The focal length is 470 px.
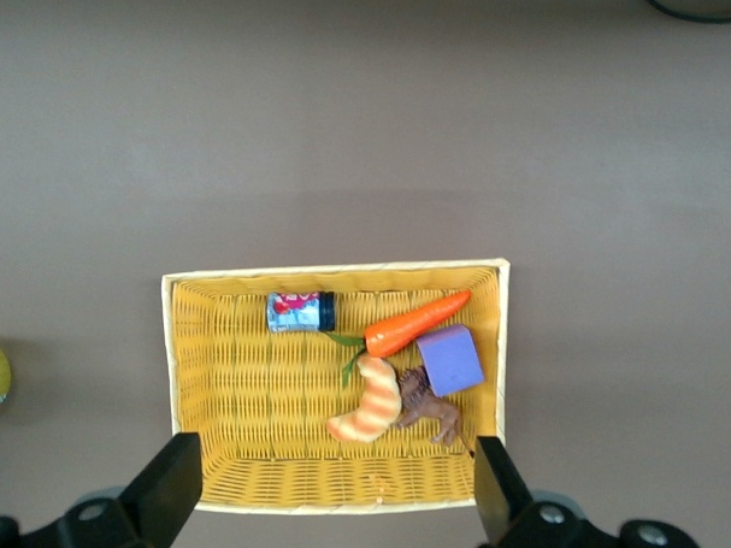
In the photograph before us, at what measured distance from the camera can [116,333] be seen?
59.0 centimetres

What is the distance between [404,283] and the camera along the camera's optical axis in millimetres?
558

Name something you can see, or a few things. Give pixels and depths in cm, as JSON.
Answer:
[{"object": "can", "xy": [300, 311], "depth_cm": 53.7}, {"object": "yellow basket", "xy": [220, 383], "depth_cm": 59.2}, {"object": "purple block", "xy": [451, 359], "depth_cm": 54.0}, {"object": "carrot", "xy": [417, 325], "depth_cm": 55.6}, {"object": "croissant", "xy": [367, 405], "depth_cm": 56.6}]

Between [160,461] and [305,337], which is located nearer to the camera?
[160,461]

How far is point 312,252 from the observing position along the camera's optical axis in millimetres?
581

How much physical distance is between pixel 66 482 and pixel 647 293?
2.579ft

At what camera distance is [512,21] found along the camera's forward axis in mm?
560

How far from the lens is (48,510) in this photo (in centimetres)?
60.6

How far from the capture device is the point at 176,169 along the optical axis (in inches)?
22.62

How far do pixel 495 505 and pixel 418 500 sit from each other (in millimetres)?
466

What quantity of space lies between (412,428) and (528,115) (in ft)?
1.369

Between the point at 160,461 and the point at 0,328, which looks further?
the point at 0,328

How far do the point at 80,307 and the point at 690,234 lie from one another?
77.6 cm

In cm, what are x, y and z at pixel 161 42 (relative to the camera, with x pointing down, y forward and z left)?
(-27.9, 56.3, 24.5)

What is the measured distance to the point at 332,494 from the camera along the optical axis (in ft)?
1.815

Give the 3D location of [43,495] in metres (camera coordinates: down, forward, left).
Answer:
(0.288, 0.605, 0.417)

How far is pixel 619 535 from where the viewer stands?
0.097m
